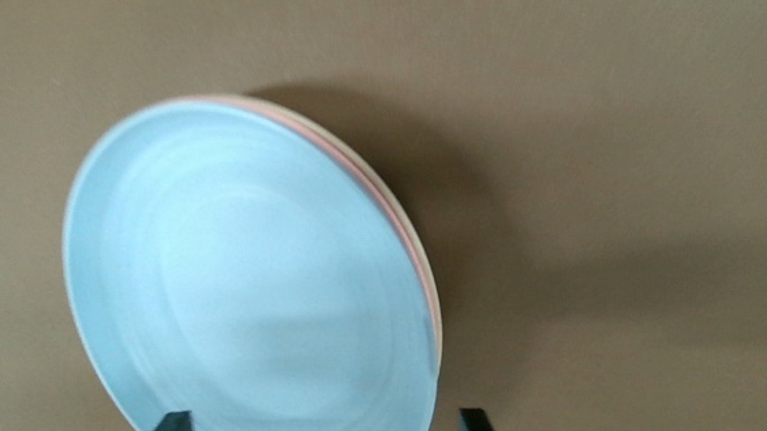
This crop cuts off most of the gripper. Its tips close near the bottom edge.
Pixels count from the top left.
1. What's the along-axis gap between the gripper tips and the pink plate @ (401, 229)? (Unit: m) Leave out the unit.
0.048
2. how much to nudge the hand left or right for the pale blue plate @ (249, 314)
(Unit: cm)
4.4 left
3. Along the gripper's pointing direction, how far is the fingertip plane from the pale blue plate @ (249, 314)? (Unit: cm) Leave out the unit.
9.9
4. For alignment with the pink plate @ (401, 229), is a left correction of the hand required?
No.
